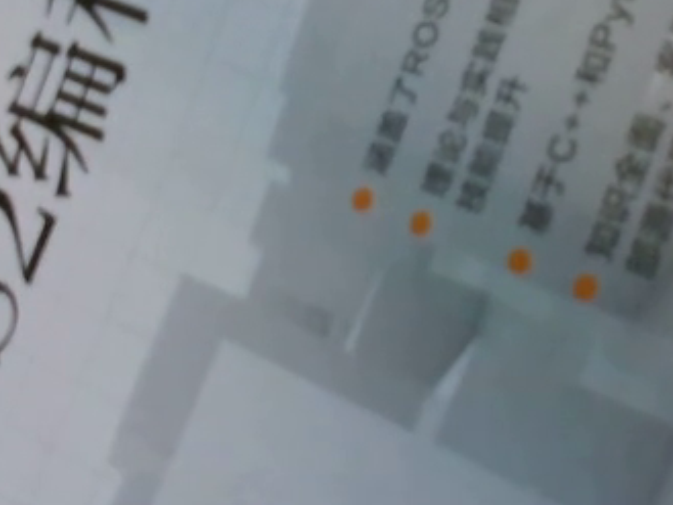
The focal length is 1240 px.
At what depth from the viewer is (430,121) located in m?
0.141

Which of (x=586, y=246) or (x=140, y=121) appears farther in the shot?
(x=140, y=121)

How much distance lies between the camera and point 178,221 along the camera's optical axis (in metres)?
0.157

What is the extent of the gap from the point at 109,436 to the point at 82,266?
0.022 metres

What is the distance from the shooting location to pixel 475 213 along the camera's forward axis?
13.8 cm

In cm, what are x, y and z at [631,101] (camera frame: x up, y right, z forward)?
(1.6, 3.1, 13.0)

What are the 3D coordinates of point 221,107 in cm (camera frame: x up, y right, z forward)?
(1.8, -1.4, 15.5)

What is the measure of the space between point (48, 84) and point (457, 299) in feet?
0.214

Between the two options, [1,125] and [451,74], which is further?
[1,125]

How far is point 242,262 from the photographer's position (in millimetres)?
152

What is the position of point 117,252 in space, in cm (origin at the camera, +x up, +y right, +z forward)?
(0.0, -2.7, 16.0)

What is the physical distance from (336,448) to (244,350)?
0.017 metres

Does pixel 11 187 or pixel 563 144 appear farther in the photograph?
pixel 11 187

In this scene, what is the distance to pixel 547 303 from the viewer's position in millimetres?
133

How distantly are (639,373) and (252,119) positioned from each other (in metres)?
0.057

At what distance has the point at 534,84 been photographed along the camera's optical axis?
5.35 inches

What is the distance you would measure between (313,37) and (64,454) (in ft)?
0.201

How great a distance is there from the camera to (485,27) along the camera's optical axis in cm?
13.9

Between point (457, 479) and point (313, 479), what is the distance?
0.018m

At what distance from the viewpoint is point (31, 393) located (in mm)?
165

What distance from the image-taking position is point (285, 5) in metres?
0.152
